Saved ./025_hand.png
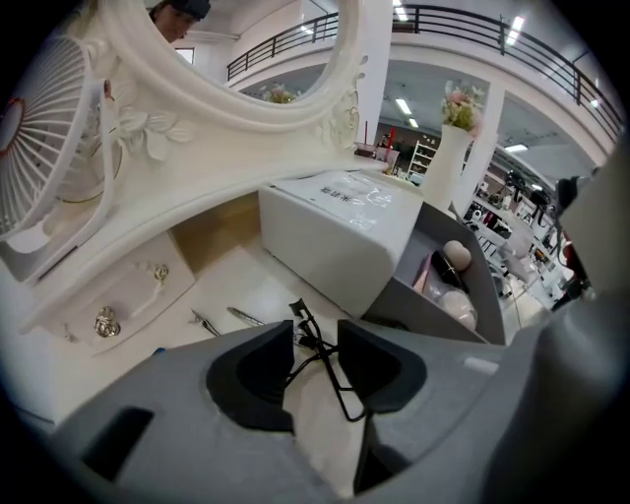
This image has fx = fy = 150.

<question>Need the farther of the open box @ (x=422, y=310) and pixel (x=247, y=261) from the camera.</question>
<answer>pixel (x=247, y=261)</answer>
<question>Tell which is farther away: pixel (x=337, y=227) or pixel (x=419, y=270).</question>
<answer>pixel (x=419, y=270)</answer>
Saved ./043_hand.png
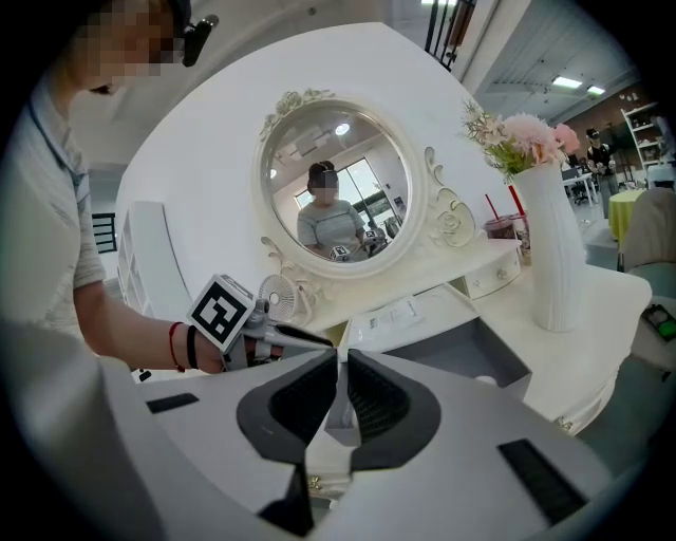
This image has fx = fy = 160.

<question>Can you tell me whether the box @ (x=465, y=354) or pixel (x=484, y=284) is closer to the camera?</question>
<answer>box @ (x=465, y=354)</answer>
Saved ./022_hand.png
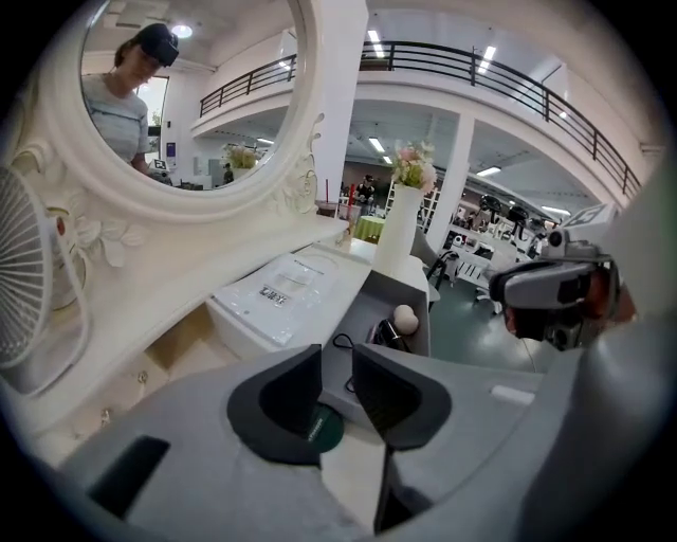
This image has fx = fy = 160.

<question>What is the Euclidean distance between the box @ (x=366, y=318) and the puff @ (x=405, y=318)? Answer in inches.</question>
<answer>2.7</answer>
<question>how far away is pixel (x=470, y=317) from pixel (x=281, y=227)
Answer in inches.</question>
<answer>85.0</answer>
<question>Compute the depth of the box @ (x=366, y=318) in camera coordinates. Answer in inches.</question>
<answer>11.0</answer>
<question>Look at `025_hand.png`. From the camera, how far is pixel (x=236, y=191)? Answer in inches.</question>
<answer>4.8</answer>
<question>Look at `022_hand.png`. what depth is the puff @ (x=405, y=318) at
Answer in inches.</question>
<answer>9.8</answer>
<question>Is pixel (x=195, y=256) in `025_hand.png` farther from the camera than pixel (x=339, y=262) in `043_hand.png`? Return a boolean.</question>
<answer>False</answer>
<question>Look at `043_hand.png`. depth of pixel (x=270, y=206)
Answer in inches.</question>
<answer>20.2</answer>
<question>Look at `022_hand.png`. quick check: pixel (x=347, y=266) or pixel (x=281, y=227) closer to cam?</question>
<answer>pixel (x=347, y=266)</answer>
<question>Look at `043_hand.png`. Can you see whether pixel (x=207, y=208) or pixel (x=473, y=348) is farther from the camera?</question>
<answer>pixel (x=207, y=208)</answer>
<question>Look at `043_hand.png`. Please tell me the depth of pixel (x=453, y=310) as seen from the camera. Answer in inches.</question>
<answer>9.2</answer>
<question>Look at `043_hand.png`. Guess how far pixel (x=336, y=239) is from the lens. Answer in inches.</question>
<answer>20.0</answer>
